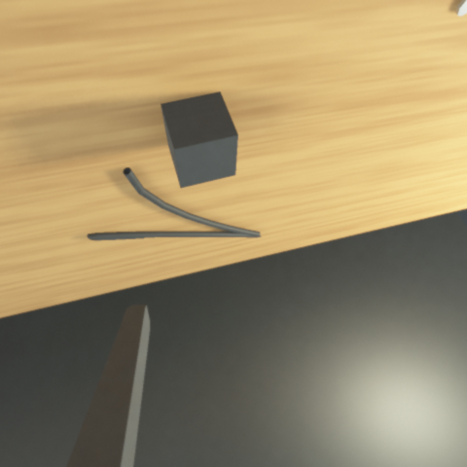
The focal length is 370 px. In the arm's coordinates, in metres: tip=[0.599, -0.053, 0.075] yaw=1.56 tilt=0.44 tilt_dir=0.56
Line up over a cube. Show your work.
Cube: at (200, 138)
Where the gripper would land: (216, 34)
Gap right in the picture ≈ -0.017 m
Gap up in the picture ≈ -0.031 m
Picture right, in the arm's axes = (cos(yaw), sin(yaw)) = (cos(1.56), sin(1.56)) = (0.011, 1.000)
Picture up, in the arm's axes = (-sin(yaw), cos(yaw)) = (-1.000, 0.011)
Move = gap right · picture right + gap up · picture up = -0.017 · (0.011, 1.000) + (-0.031) · (-1.000, 0.011) = (0.031, -0.017) m
Goal = tip + move = (0.599, -0.053) + (0.031, -0.017) = (0.630, -0.070) m
Length of the move = √(0.031² + (-0.017)²) = 0.035 m
Lined up already (within 0.02 m)? 0.035 ≥ 0.02, so no
